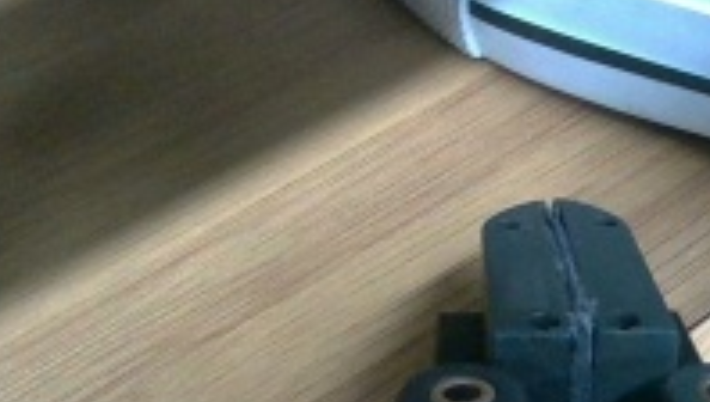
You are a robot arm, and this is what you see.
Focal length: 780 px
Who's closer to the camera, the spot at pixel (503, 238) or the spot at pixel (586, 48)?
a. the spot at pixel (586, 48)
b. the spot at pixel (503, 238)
b.

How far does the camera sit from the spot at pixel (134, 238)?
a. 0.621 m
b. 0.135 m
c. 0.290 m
b.

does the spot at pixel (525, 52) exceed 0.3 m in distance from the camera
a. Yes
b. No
b.

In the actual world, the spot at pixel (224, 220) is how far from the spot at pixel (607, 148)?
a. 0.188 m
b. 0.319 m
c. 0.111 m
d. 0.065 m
d.

